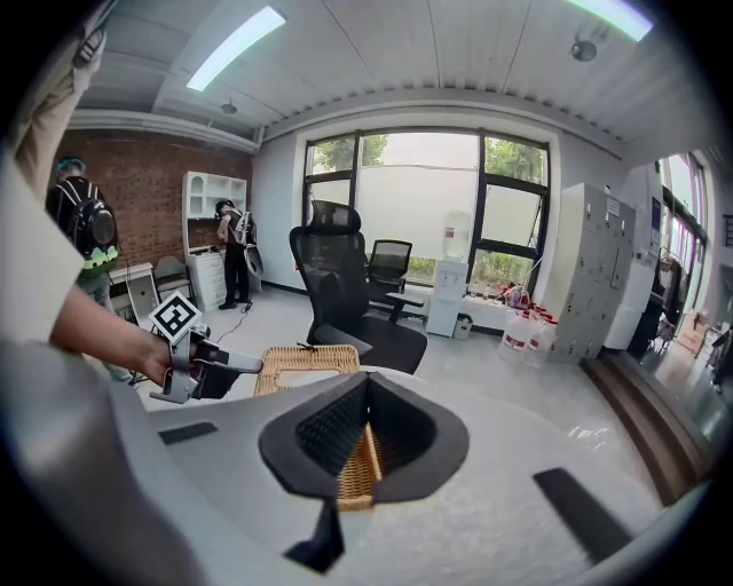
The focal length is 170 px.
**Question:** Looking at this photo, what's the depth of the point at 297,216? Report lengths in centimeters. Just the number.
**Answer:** 265.2

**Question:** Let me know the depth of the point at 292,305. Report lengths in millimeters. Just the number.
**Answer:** 2402

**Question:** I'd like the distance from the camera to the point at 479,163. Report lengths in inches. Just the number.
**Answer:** 65.0

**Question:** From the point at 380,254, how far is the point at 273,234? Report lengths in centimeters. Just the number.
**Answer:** 199.1

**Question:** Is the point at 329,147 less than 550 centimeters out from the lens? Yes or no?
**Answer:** yes

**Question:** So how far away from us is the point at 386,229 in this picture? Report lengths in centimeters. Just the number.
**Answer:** 238.1

